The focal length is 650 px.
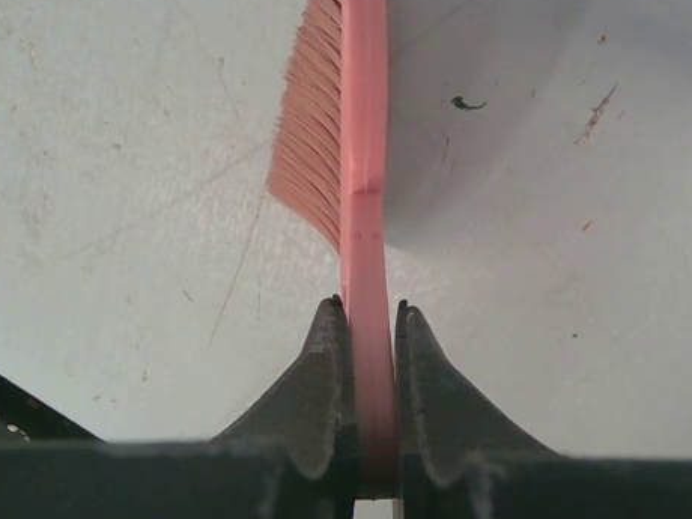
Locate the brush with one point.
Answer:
(345,107)

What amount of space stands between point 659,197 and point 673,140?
0.020 metres

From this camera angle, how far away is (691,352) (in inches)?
9.14

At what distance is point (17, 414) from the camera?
0.397 meters

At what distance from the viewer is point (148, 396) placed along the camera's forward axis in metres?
0.345

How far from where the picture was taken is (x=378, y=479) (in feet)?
0.305

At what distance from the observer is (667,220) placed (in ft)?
0.725

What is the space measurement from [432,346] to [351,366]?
0.72 inches

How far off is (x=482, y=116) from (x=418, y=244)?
0.057 meters

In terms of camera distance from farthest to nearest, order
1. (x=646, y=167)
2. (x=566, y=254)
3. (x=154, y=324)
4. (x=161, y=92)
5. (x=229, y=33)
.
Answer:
1. (x=154, y=324)
2. (x=161, y=92)
3. (x=229, y=33)
4. (x=566, y=254)
5. (x=646, y=167)

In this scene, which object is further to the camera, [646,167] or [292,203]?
[292,203]

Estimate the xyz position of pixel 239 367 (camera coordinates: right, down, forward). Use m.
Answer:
(-0.050, 0.052, 0.316)

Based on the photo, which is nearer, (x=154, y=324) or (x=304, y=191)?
(x=304, y=191)

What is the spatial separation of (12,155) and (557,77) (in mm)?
261

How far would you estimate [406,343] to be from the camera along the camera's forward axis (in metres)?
0.117

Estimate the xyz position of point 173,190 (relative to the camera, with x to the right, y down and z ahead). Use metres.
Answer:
(-0.077, -0.031, 0.297)

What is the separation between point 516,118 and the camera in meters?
0.230

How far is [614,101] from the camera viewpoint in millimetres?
215
